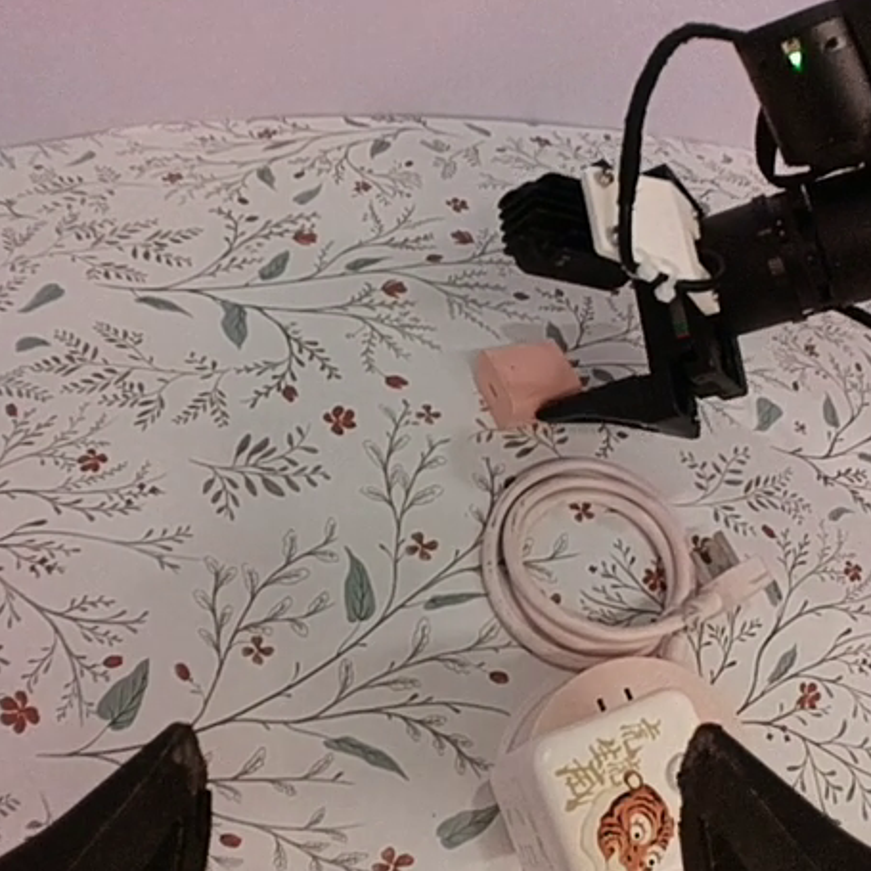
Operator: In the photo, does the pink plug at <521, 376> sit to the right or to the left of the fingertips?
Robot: right
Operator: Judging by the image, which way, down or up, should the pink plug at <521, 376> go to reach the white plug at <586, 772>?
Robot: down
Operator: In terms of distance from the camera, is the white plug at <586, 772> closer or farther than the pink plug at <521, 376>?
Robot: closer
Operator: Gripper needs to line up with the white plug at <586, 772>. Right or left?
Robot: right
